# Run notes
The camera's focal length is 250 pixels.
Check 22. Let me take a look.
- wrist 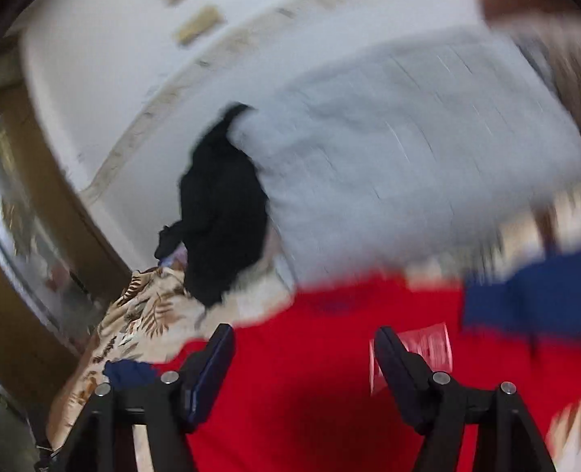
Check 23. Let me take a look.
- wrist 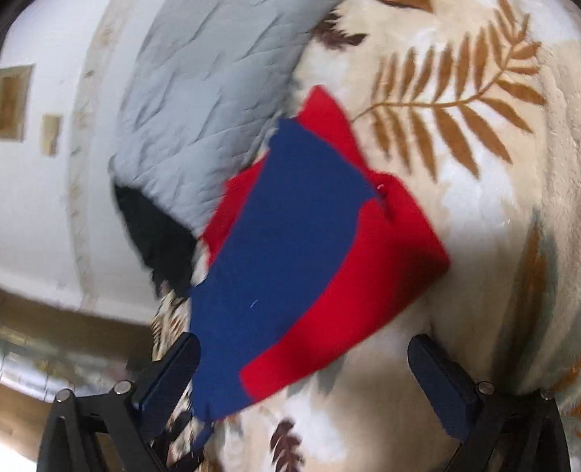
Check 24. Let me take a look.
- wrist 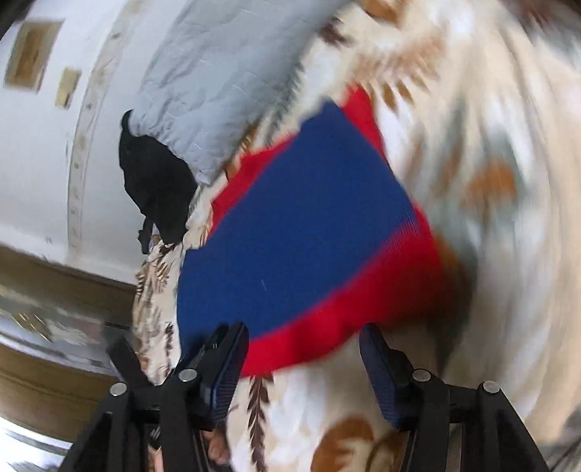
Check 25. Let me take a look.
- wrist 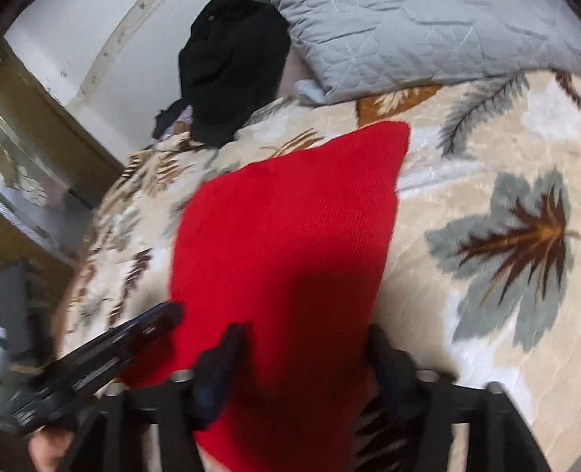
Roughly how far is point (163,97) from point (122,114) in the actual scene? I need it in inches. 11.5 in
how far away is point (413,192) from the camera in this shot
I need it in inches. 7.5 in
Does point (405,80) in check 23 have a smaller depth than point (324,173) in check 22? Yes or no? yes
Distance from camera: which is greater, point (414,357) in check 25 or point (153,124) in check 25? point (153,124) in check 25
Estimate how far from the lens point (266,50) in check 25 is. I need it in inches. 15.1 in
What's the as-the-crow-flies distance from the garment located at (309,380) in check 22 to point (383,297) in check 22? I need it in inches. 5.1 in
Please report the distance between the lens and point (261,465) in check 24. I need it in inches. 6.8 in
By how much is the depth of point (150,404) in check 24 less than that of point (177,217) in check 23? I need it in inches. 13.5 in
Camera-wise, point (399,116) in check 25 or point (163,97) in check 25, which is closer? point (399,116) in check 25
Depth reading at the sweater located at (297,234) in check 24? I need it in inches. 8.8 in
